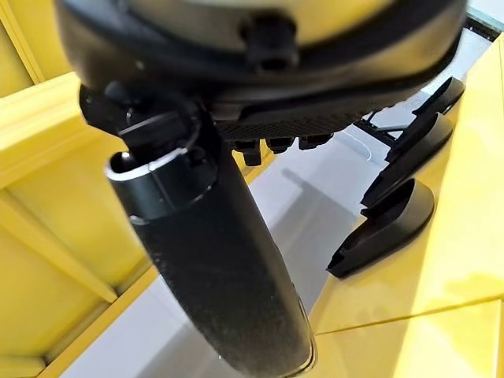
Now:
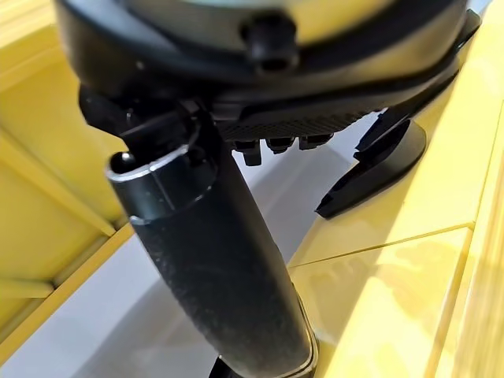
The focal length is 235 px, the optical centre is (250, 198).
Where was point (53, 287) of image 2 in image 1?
[45, 364]
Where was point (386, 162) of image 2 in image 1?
[397, 222]
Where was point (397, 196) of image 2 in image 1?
[414, 258]
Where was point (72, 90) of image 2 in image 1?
[92, 165]
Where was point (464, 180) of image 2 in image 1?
[484, 244]
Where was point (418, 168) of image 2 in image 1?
[431, 227]
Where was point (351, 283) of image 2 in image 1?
[379, 363]
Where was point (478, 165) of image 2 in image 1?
[495, 228]
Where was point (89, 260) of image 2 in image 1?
[86, 331]
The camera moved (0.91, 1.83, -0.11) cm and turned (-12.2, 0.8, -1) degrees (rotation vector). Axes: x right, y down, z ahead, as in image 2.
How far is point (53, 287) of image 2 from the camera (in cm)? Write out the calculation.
Same point in image 1: (45, 364)
Lens distortion: small
Without the rotation = (45, 364) rotated by (12.2, -0.8, 1) degrees = (60, 296)
Parallax in y = 296 − 287 = 9 px, too small to triangulate
Estimated depth ≈ 43.3 cm
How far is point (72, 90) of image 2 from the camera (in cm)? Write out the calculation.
Same point in image 1: (92, 165)
Lens distortion: small
Without the rotation = (92, 165) rotated by (12.2, -0.8, 1) degrees = (79, 108)
Parallax in y = 108 − 90 = 18 px
Pixels from centre = 108 − 198 = -90 px
Depth = (focal length × move down − pixels from centre × move ahead) / parallax = (235 × 1.83 − (-90) × (-0.11)) / 18 = (430.05 − 9.9) / 18 = 420.15 / 18 = 23.3 cm
